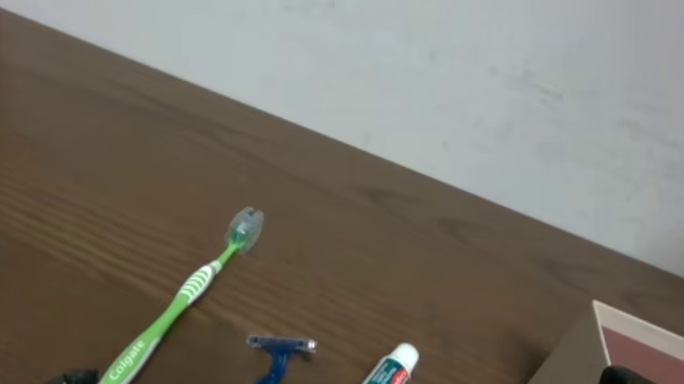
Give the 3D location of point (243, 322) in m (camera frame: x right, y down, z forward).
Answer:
(-0.064, 0.085, 0.332)

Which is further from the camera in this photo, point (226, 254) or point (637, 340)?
point (226, 254)

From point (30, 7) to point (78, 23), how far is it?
0.066 meters

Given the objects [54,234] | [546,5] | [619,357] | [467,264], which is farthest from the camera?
[546,5]

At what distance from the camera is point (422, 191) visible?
0.589 m

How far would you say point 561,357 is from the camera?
310 millimetres

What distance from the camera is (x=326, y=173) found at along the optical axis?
54.9 cm

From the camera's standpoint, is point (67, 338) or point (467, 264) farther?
point (467, 264)

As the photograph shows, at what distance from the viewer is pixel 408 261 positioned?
45.7 centimetres

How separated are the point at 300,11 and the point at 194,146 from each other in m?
0.194

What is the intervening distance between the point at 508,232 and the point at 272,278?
0.989ft

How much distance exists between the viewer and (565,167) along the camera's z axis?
0.584m

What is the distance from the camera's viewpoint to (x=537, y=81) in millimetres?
551

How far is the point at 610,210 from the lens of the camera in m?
0.594

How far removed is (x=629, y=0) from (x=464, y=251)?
0.288 meters

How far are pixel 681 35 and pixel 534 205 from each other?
0.223 m

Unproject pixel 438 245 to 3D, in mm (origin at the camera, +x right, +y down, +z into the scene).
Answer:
(93, 52, 496)

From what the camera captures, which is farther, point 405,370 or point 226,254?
point 226,254

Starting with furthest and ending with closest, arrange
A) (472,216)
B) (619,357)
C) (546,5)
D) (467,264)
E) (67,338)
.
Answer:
1. (472,216)
2. (546,5)
3. (467,264)
4. (619,357)
5. (67,338)

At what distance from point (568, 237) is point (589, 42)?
0.222m

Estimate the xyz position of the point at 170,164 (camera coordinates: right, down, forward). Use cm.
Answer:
(-15.5, -2.5, 46.8)

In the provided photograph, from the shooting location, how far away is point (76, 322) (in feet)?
0.954

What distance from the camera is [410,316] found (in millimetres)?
392
